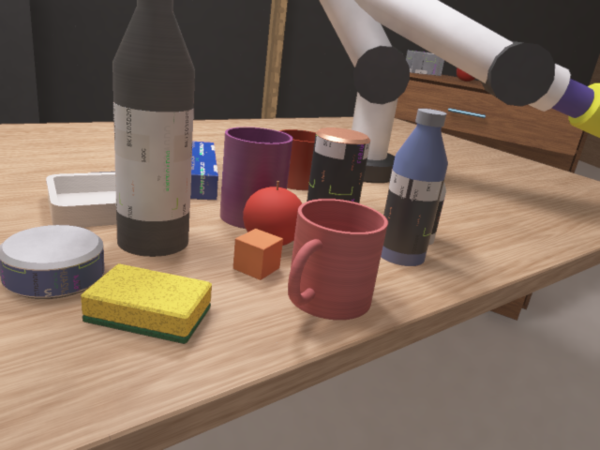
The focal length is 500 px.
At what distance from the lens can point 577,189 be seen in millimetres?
972

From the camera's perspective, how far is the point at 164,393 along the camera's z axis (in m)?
0.338

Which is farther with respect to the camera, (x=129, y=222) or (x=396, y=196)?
(x=396, y=196)

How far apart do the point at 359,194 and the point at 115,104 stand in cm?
33.8

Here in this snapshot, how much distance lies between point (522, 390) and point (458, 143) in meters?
0.726

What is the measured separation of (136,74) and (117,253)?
183mm

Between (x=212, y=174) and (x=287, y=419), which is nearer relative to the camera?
(x=212, y=174)

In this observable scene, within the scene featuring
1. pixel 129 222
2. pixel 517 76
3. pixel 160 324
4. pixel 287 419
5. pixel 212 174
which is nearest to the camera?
pixel 160 324

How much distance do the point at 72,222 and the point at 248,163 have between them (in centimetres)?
20.6

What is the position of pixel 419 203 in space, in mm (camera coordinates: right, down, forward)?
(129, -23, 536)

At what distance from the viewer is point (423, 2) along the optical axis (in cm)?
74.2

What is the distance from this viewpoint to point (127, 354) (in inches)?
14.55

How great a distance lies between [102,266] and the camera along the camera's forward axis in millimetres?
457

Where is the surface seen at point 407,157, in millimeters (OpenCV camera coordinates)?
(114, -72, 528)

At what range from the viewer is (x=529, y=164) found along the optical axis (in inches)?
44.38

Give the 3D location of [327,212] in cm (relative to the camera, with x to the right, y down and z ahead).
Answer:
(2.7, -1.2, 48.8)

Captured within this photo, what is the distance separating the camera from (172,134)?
0.473 meters

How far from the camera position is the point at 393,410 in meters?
1.265

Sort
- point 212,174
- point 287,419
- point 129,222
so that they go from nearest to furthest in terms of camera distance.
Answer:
point 129,222 < point 212,174 < point 287,419

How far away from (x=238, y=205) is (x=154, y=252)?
126 mm

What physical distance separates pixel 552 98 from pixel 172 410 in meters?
0.701

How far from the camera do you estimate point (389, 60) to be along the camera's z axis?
2.539ft

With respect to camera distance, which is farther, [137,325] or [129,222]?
[129,222]
